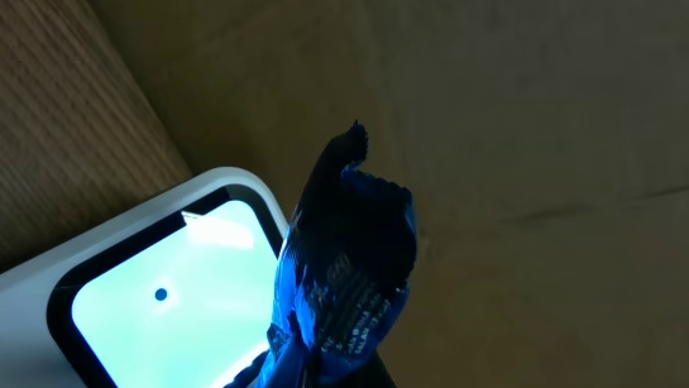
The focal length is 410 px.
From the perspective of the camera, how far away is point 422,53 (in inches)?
7.56

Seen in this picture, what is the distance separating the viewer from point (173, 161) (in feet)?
0.801

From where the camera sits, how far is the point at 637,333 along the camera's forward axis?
8.74 inches

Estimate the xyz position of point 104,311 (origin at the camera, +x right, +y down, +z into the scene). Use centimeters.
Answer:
(-7.7, 3.8, 12.7)

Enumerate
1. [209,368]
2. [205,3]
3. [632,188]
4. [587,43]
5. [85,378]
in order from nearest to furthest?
[85,378] < [209,368] < [587,43] < [632,188] < [205,3]

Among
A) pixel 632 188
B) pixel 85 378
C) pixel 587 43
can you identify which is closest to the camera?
pixel 85 378

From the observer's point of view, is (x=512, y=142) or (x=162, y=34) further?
(x=162, y=34)

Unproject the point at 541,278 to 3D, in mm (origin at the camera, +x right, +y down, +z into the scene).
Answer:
(108, 47, 226)

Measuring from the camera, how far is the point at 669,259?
200 mm

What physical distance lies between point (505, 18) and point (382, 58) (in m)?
0.055

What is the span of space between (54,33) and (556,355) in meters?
0.327

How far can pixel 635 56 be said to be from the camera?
16.6cm

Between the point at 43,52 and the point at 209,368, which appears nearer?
the point at 209,368

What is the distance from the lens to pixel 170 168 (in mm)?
240

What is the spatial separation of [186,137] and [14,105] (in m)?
0.090

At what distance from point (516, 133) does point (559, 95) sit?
0.024 m

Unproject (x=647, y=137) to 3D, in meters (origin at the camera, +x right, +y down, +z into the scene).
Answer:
(0.129, -0.024, 0.178)

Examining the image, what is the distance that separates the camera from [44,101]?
0.189m

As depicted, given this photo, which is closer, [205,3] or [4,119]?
[4,119]

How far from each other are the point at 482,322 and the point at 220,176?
18.3 centimetres

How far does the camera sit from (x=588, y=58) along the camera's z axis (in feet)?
0.564

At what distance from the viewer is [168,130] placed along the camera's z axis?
0.248 meters

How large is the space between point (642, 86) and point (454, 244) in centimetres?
11.3
